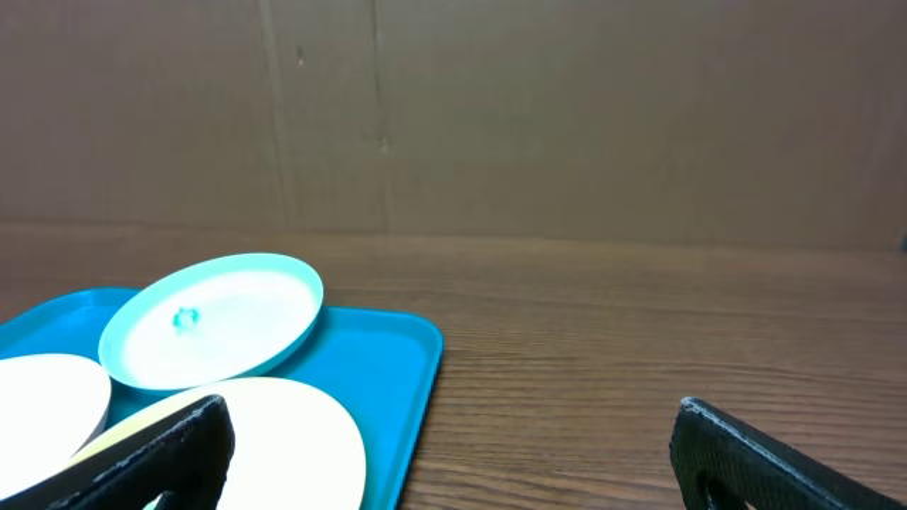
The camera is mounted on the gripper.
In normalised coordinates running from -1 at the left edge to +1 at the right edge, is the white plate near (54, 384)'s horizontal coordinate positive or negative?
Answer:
negative
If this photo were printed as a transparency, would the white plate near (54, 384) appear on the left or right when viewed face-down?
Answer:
right
